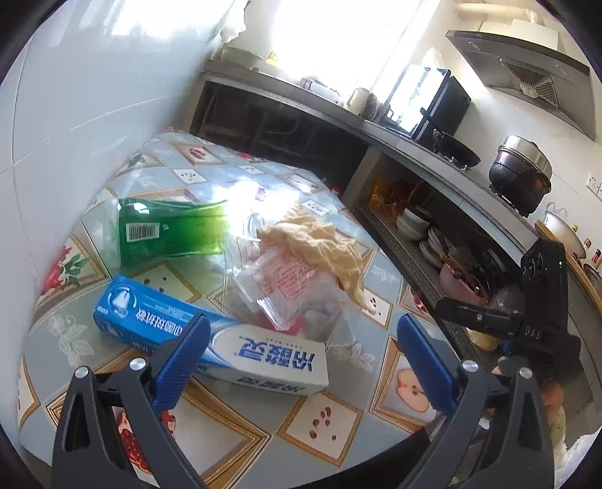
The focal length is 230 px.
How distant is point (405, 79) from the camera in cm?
120.5

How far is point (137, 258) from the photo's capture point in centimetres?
18.0

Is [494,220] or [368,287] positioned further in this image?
[494,220]

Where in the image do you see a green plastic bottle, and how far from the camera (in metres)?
(169, 233), 0.200 metres

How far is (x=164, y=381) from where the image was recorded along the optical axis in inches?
2.43

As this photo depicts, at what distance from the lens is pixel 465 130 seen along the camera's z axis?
106.0cm

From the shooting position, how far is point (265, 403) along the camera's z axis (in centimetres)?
16.6

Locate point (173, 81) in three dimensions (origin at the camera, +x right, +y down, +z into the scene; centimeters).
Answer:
(-38.2, -51.6, 46.9)

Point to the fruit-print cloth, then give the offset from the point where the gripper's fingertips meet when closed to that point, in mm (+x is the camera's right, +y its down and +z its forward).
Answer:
[331,425], offset (28, 123, 38)

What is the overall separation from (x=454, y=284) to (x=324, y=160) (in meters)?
1.242

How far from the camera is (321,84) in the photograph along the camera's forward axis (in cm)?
138.3

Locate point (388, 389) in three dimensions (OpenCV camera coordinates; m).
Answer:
(0.103, 0.159, 0.223)

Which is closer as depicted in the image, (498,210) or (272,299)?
(272,299)

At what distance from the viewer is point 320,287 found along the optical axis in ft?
0.652

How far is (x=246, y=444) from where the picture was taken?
12.9cm

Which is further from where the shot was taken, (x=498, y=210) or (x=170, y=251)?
(x=498, y=210)

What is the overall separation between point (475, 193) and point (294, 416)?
78.7 centimetres

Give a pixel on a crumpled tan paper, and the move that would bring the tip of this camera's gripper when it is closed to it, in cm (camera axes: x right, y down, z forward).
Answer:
(320, 245), offset (1.6, -4.2, 6.3)

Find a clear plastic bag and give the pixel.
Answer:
(286, 290)

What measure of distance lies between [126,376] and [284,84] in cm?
126.1

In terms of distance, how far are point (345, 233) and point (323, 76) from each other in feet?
5.119
